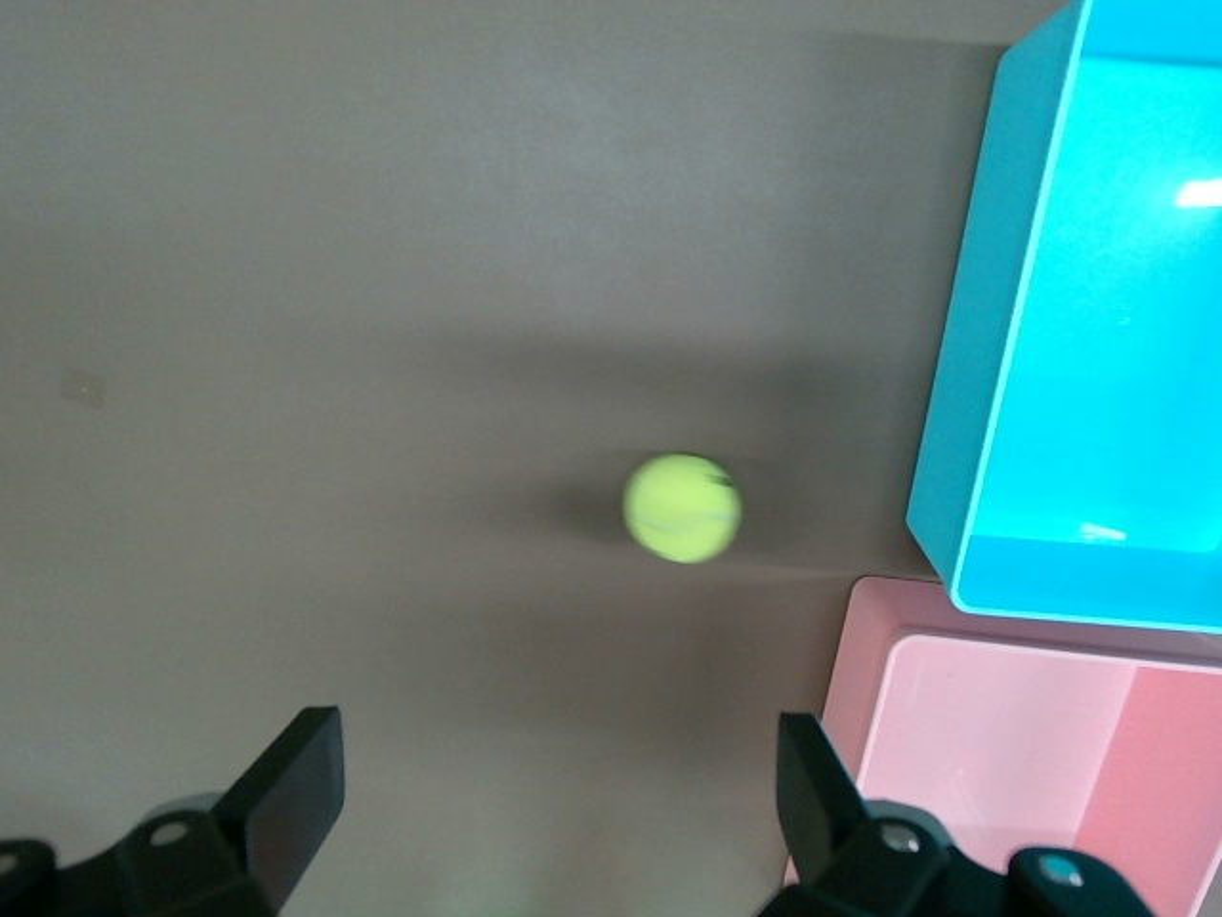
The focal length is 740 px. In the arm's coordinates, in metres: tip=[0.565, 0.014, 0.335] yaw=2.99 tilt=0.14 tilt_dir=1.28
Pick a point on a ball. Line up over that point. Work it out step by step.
Ball: at (682, 509)
Where the gripper would land: (604, 421)
Gap right in the image: about 0.048 m
Gap up in the image: about -0.043 m
Image right, in the arm's axes = (cos(yaw), sin(yaw)) = (cos(2.99), sin(2.99)) = (-0.989, 0.151)
Image up, in the arm's axes = (-sin(yaw), cos(yaw)) = (-0.151, -0.989)
Move = gap right * image right + gap up * image up = 0.048 * (-0.989, 0.151) + (-0.043) * (-0.151, -0.989) = (-0.041, 0.050) m
Target = tip + move = (0.565, 0.014) + (-0.041, 0.050) = (0.524, 0.064) m
Length of the move = sqrt((-0.041)^2 + 0.050^2) = 0.065 m
Lined up already (within 0.02 m)? 0.065 >= 0.02, so no
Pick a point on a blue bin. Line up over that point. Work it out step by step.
Blue bin: at (955, 440)
Where the gripper would land: (604, 421)
Gap right in the image: about 0.207 m
Gap up in the image: about -0.001 m
Image right, in the arm's axes = (cos(yaw), sin(yaw)) = (cos(2.99), sin(2.99)) = (-0.989, 0.151)
Image up, in the arm's axes = (-sin(yaw), cos(yaw)) = (-0.151, -0.989)
Move = gap right * image right + gap up * image up = 0.207 * (-0.989, 0.151) + (-0.001) * (-0.151, -0.989) = (-0.205, 0.032) m
Target = tip + move = (0.565, 0.014) + (-0.205, 0.032) = (0.360, 0.046) m
Length of the move = sqrt((-0.205)^2 + 0.032^2) = 0.207 m
Lined up already (within 0.02 m)? 0.207 >= 0.02, so no
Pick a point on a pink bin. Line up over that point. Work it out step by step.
Pink bin: at (860, 669)
Where the gripper would land: (604, 421)
Gap right in the image: about 0.165 m
Gap up in the image: about -0.155 m
Image right, in the arm's axes = (cos(yaw), sin(yaw)) = (cos(2.99), sin(2.99)) = (-0.989, 0.151)
Image up, in the arm's axes = (-sin(yaw), cos(yaw)) = (-0.151, -0.989)
Move = gap right * image right + gap up * image up = 0.165 * (-0.989, 0.151) + (-0.155) * (-0.151, -0.989) = (-0.140, 0.178) m
Target = tip + move = (0.565, 0.014) + (-0.140, 0.178) = (0.425, 0.192) m
Length of the move = sqrt((-0.140)^2 + 0.178^2) = 0.226 m
Lined up already (within 0.02 m)? 0.226 >= 0.02, so no
